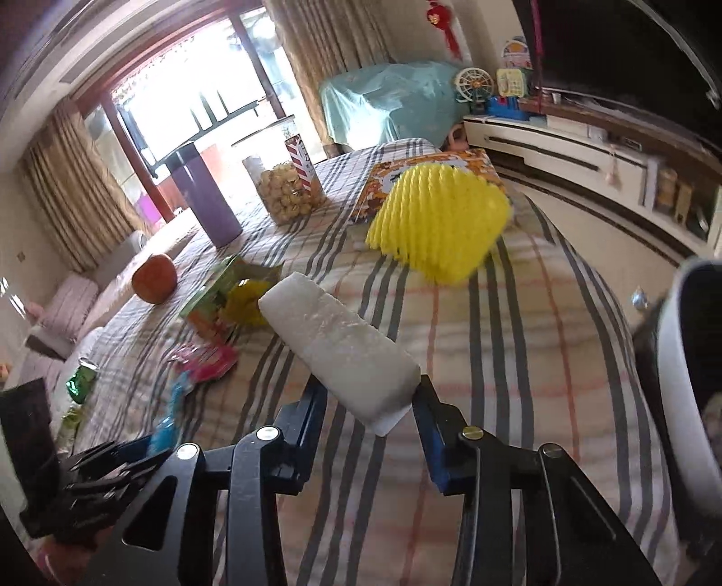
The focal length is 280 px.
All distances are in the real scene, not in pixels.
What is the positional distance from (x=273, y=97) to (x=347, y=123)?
31.56 inches

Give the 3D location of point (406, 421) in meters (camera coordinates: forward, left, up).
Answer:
(0.141, -0.021, -0.060)

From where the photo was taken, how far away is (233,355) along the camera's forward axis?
0.212m

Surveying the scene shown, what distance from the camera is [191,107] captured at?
232.5 cm

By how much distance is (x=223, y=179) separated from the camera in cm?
306.3

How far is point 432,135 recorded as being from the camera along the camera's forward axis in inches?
55.51

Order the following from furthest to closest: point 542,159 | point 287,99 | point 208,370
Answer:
1. point 287,99
2. point 542,159
3. point 208,370

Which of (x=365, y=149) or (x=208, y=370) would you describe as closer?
(x=208, y=370)

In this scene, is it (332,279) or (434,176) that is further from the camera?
(332,279)

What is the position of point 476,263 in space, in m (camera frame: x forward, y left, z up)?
(0.175, -0.073, 0.031)

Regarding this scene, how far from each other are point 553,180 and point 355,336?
1.509 m

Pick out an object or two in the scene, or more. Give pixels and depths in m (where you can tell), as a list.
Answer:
- white bin (686, 383)
- white foam block (343, 347): 0.102 m
- yellow foam net (438, 221)

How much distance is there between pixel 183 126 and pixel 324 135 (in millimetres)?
2264

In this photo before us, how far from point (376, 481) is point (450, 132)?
6.036 ft

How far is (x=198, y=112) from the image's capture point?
242.6 centimetres

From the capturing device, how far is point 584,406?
0.101m

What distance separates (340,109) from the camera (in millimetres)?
1696

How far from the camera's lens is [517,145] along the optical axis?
44.67 inches
